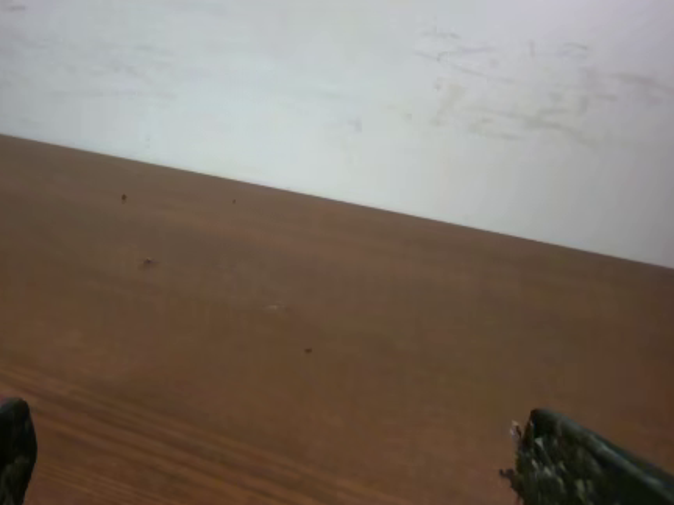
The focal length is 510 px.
(1) Pixel <3, 24> is how far from the camera?
Solution: 602 mm.
(2) Pixel <208, 183> is how far from the camera?
Solution: 626 mm.
(3) Pixel <425, 77> is how far from the camera?
Solution: 558 mm.
